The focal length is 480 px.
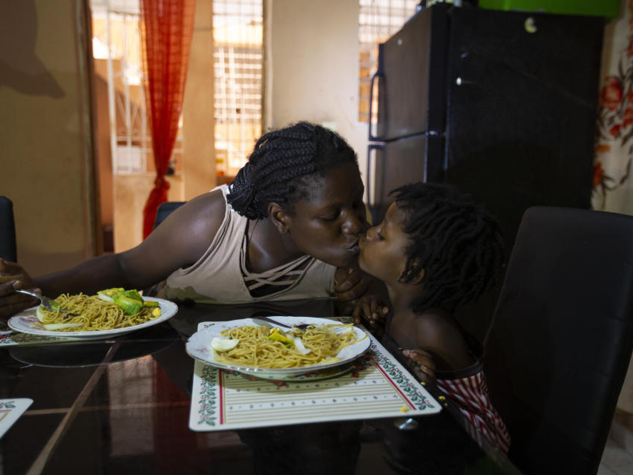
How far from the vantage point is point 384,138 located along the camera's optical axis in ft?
10.2

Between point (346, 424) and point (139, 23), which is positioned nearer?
point (346, 424)

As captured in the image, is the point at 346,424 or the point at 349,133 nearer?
the point at 346,424

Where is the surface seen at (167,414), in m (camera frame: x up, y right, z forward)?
(-0.25, -0.21, 0.67)

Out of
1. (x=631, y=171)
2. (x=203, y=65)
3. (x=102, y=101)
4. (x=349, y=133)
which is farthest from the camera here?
(x=102, y=101)

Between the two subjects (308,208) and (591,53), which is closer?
(308,208)

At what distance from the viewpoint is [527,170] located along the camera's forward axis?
2476mm

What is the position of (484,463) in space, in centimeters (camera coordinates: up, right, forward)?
(-26, 19, 56)

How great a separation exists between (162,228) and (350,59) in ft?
7.75

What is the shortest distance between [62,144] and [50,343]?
106 inches

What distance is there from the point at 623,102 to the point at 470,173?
2.67 feet

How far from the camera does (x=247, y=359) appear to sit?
0.79m

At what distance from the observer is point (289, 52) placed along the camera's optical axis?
3.39 m

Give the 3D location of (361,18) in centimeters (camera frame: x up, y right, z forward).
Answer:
(163, 34, 360)

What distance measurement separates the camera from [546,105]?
245 centimetres

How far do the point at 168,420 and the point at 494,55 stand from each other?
2332 millimetres

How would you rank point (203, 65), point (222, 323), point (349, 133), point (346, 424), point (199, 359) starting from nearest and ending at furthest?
point (346, 424) < point (199, 359) < point (222, 323) < point (349, 133) < point (203, 65)

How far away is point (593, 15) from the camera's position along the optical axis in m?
2.41

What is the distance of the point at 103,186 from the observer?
6.44 meters

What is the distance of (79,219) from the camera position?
336 centimetres

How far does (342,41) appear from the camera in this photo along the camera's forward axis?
3.40 m

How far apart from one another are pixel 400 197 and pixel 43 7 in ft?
10.2

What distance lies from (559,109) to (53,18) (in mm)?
3127
